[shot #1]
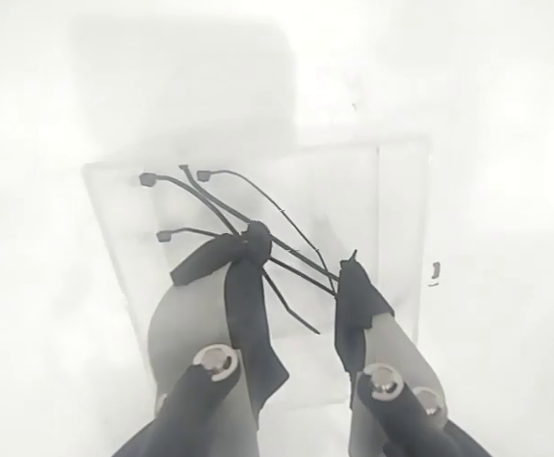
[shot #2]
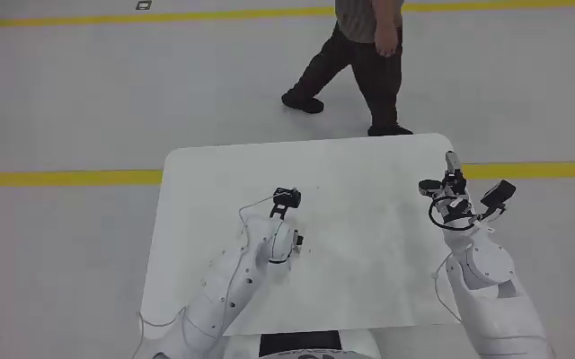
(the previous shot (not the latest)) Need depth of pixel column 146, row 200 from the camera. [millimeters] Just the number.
157
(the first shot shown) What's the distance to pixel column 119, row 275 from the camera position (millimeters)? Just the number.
166
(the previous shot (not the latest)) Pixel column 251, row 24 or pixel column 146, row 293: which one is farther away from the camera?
pixel column 146, row 293
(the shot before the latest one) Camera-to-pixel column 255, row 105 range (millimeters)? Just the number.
148
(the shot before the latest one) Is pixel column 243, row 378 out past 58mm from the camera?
Yep.
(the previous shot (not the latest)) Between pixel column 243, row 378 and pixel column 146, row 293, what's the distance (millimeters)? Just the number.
92
